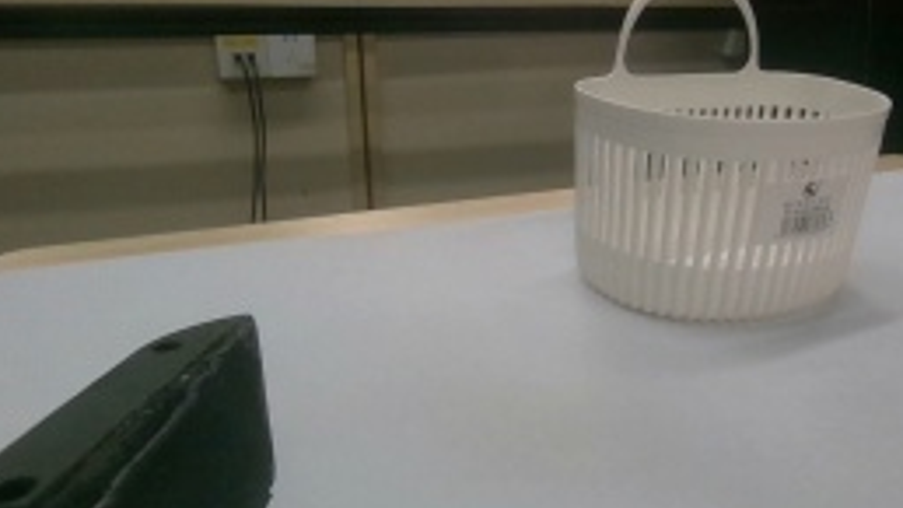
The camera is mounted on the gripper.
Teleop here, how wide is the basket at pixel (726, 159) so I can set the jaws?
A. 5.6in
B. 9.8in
A
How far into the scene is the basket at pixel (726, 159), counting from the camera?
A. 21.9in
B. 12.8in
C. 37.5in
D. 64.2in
B
